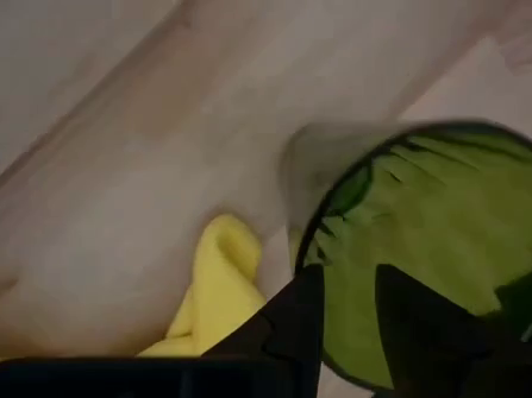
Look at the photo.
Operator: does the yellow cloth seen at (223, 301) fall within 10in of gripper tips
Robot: Yes
